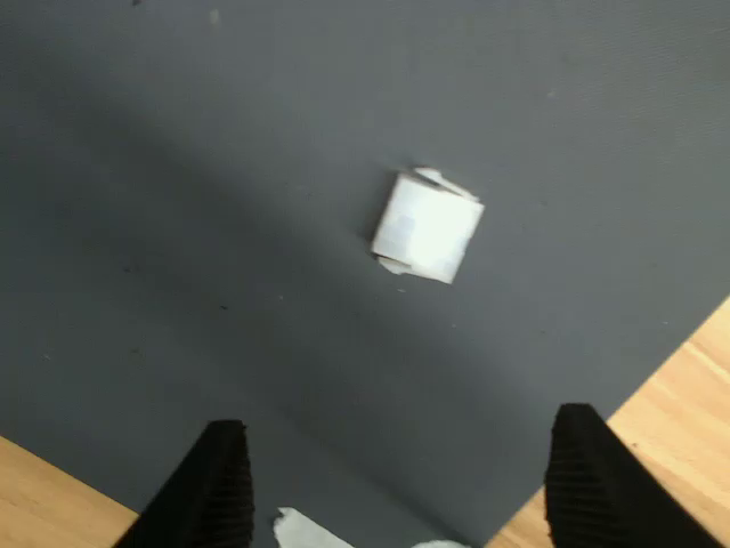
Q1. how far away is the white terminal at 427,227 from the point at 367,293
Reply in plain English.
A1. Looks like 3.0 centimetres.

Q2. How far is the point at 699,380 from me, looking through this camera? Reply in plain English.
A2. Roughly 22.5 centimetres.

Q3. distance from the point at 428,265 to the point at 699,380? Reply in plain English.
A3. Best guess: 10.1 centimetres.

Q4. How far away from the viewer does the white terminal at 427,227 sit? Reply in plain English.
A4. Roughly 19.4 centimetres from the viewpoint.

